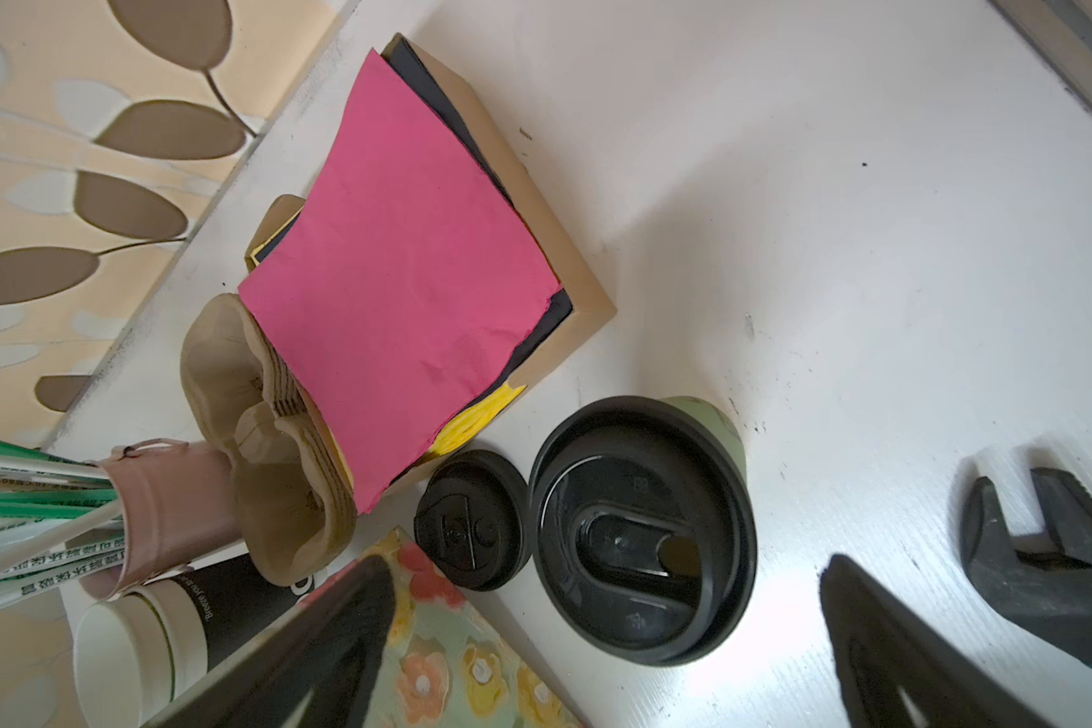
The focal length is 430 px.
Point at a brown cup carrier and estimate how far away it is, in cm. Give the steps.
Pixel: (285, 470)
Edges: (212, 300), (320, 567)
Span in pixels = √((320 − 212)² + (567 − 300)²) = 288 px
Actual span ≈ 21.4 cm
Distance from the camera = focal length × actual span / span in pixels = 430 × 21.4 / 288 = 32.0 cm
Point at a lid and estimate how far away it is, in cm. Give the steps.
Pixel: (641, 508)
Edges: (535, 544), (752, 517)
Span in pixels = √((752 − 535)² + (544 − 517)²) = 219 px
Actual span ≈ 7.8 cm
Distance from the camera = focal length × actual span / span in pixels = 430 × 7.8 / 219 = 15.3 cm
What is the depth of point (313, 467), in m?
0.300
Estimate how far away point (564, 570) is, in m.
0.156
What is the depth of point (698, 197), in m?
0.257
